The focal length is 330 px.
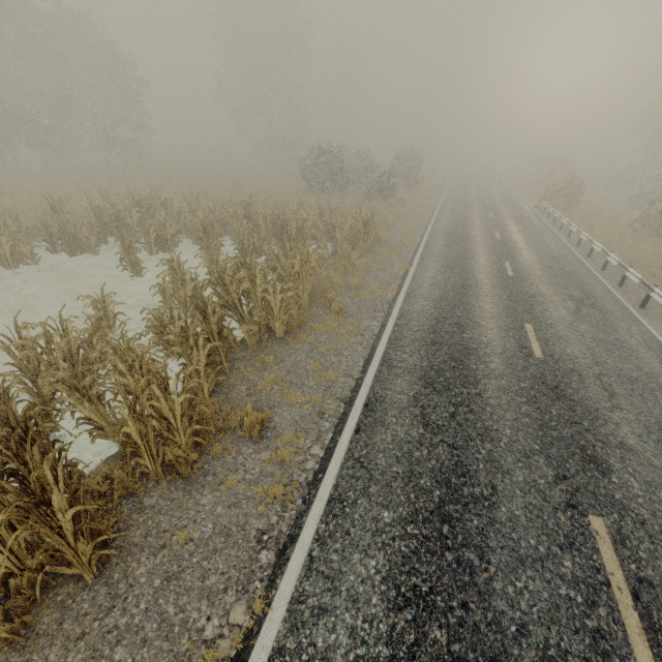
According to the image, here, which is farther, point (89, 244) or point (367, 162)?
point (367, 162)

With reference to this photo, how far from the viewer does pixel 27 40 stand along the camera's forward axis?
22844 mm

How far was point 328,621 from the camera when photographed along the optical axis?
11.5ft

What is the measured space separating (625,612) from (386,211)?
19.9 m

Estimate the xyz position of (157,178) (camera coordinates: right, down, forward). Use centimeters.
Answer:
(-1467, -1292, 2803)

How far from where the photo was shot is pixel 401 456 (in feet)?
17.4

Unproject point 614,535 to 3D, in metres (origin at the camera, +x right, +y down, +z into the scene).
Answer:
(3.74, 2.69, 4.36)

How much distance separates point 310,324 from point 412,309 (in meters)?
3.17

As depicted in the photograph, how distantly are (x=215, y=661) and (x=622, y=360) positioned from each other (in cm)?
988

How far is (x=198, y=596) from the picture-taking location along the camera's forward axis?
3.77 m

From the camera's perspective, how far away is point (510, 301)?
1060 centimetres

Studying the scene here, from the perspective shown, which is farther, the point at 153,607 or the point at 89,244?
the point at 89,244

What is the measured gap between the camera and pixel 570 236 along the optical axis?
20.1 m

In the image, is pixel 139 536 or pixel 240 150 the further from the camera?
pixel 240 150

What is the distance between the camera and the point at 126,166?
111 feet

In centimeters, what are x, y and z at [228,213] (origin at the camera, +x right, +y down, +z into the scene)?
(-466, -532, 1499)

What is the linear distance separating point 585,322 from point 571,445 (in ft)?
18.9

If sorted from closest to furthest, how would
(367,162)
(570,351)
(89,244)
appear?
(570,351)
(89,244)
(367,162)

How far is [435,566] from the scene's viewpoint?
3.96 metres

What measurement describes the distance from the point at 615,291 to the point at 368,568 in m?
13.9

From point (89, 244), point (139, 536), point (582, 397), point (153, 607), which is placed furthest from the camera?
point (89, 244)

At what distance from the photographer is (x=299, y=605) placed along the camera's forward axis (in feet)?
11.9
